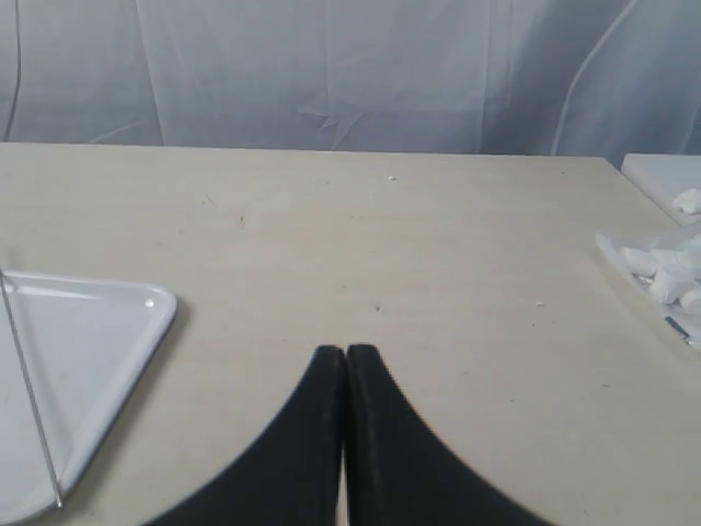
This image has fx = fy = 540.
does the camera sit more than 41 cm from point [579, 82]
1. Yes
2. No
1.
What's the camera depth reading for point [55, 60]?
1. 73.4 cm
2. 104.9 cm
1.
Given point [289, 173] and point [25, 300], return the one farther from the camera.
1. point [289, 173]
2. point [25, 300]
1.
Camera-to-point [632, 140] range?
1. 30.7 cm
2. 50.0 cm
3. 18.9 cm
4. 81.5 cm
4.
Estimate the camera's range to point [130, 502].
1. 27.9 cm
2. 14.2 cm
1.
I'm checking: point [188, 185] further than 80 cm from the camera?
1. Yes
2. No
2.
